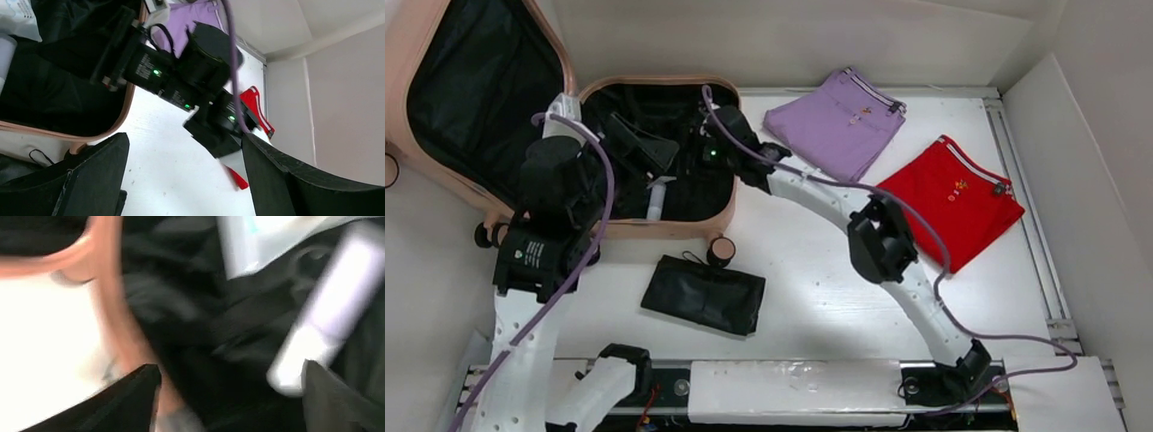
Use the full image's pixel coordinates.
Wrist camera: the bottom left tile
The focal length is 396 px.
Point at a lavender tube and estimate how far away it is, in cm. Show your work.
Position in the image: (337, 306)
Opposite edges: (289, 396), (381, 227)
Span in pixels = √((381 - 289)² + (396 - 227)²) = 192 px
Actual span ≈ 12.3 cm
Depth = focal length × actual span / span in pixels = 396 × 12.3 / 192 = 25.4 cm
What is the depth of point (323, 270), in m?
0.259
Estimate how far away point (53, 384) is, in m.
0.606
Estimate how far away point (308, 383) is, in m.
0.131
